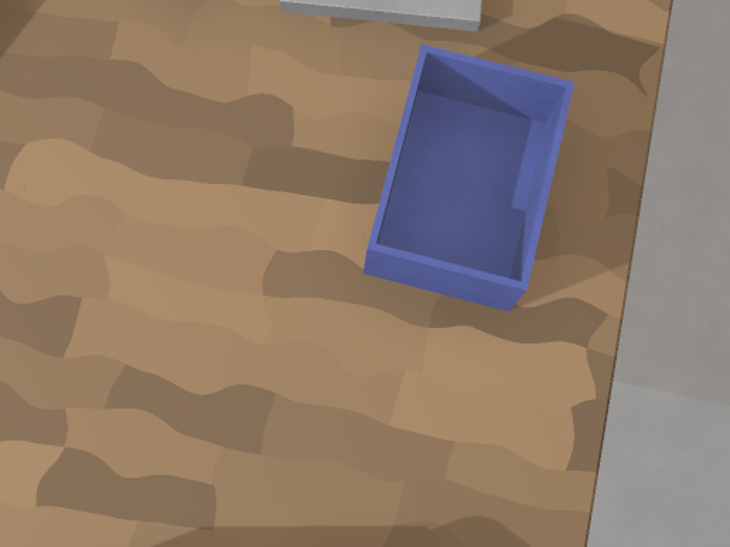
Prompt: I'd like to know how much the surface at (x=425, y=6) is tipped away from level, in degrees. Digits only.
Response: 1

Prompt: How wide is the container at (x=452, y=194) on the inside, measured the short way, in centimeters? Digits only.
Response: 8.2

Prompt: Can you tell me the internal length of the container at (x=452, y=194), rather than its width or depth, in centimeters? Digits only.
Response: 11.7

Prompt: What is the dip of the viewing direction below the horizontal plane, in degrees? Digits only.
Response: 79

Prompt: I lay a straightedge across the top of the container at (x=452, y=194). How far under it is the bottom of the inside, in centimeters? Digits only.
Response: 6.5

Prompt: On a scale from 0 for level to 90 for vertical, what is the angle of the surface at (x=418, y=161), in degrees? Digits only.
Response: 0

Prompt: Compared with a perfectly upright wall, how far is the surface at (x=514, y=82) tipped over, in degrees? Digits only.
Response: 0

